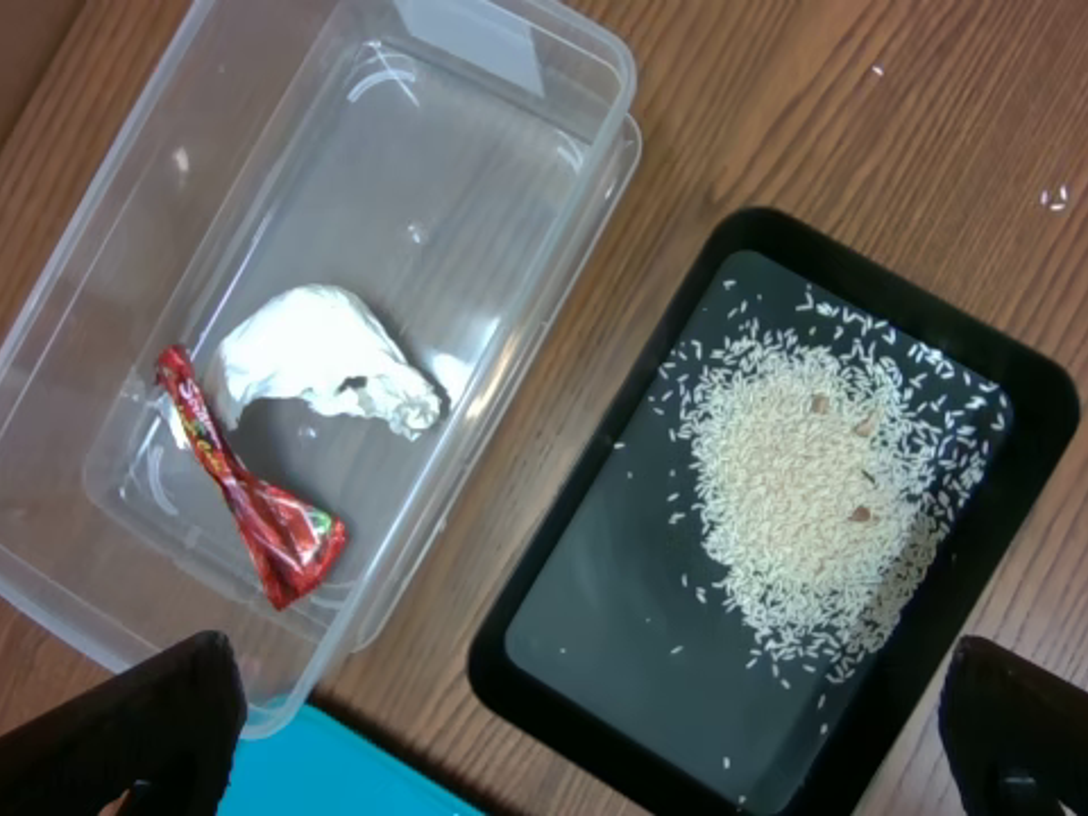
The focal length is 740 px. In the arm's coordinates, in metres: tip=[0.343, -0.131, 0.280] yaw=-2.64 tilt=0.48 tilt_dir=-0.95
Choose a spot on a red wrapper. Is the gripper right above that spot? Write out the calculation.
Red wrapper: at (293, 533)
Where the gripper would land: (624, 499)
Offset right in the picture ~ -0.168 m
Offset up in the picture ~ -0.019 m
Picture right, in the arm's axes = (cos(yaw), sin(yaw)) = (cos(-2.64), sin(-2.64)) = (-0.877, -0.481)
Picture up, in the arm's axes = (-sin(yaw), cos(yaw)) = (0.481, -0.877)
Move = offset right * picture right + offset up * picture up = -0.168 * (-0.877, -0.481) + (-0.019) * (0.481, -0.877) = (0.138, 0.097) m
Goal = tip + move = (0.343, -0.131) + (0.138, 0.097) = (0.481, -0.034) m
Length of the move = sqrt(0.138**2 + 0.097**2) = 0.169 m
Lined up (within 0.02 m)? 0.169 >= 0.02, so no
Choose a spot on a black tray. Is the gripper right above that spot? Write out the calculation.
Black tray: at (712, 737)
Where the gripper would land: (624, 499)
Offset right in the picture ~ 0.046 m
Offset up in the picture ~ -0.120 m
Picture right, in the arm's axes = (cos(yaw), sin(yaw)) = (cos(-2.64), sin(-2.64)) = (-0.877, -0.481)
Picture up, in the arm's axes = (-sin(yaw), cos(yaw)) = (0.481, -0.877)
Move = offset right * picture right + offset up * picture up = 0.046 * (-0.877, -0.481) + (-0.120) * (0.481, -0.877) = (-0.098, 0.083) m
Goal = tip + move = (0.343, -0.131) + (-0.098, 0.083) = (0.245, -0.048) m
Length of the move = sqrt((-0.098)**2 + 0.083**2) = 0.128 m
Lined up (within 0.02 m)? 0.128 >= 0.02, so no
